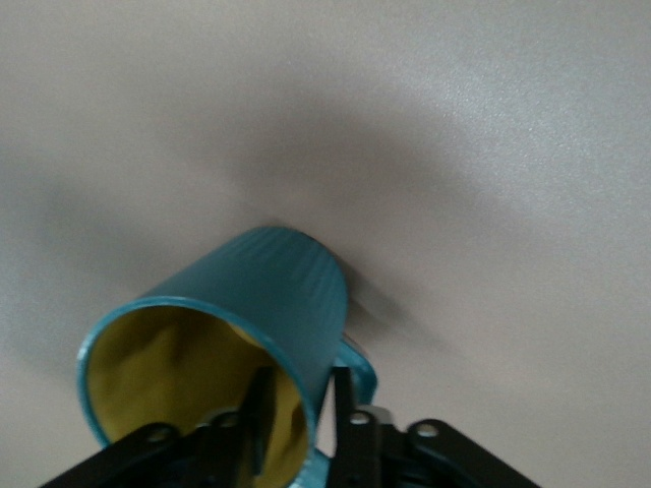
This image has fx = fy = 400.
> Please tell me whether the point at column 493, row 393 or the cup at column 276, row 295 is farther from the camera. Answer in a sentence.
Between the cup at column 276, row 295 and the point at column 493, row 393, the one that lies farther from the camera is the point at column 493, row 393.
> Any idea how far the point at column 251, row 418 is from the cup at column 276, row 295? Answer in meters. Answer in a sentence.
distance from the point at column 251, row 418 to the cup at column 276, row 295 is roughly 0.040 meters
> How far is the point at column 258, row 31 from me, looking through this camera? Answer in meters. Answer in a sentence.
From the viewpoint of this photo, the point at column 258, row 31 is 0.166 meters away.
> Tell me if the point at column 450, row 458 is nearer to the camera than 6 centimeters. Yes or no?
No
